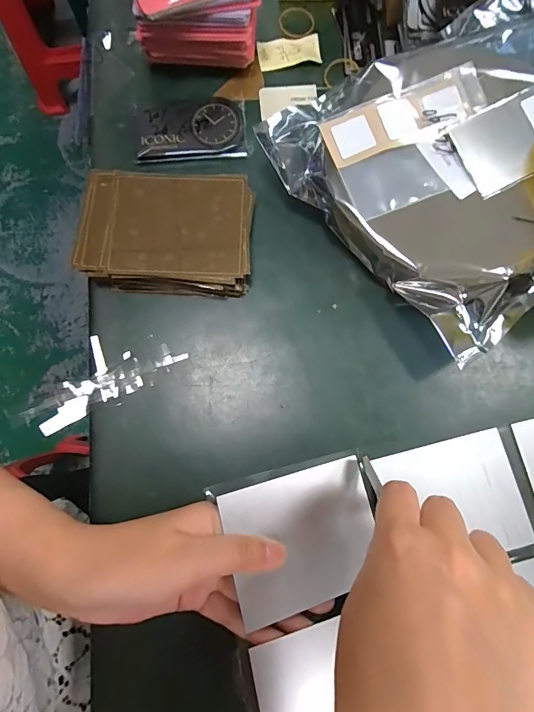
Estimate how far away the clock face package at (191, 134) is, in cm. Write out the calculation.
Endpoints: (134, 133), (245, 126)
True size ≈ 9.1 cm
Size in the image = sqrt((245 - 134)^2 + (133 - 126)^2) = 111 px
Focal length ≈ 400 px
Depth = focal length * true size / size in the image = 400 * 9.1 / 111 = 32.8 cm
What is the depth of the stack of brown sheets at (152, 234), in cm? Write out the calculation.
Endpoints: (76, 232), (251, 231)
True size ≈ 13.4 cm
Size in the image = sqrt((251 - 76)^2 + (232 - 231)^2) = 175 px
Depth = focal length * true size / size in the image = 400 * 13.4 / 175 = 30.6 cm
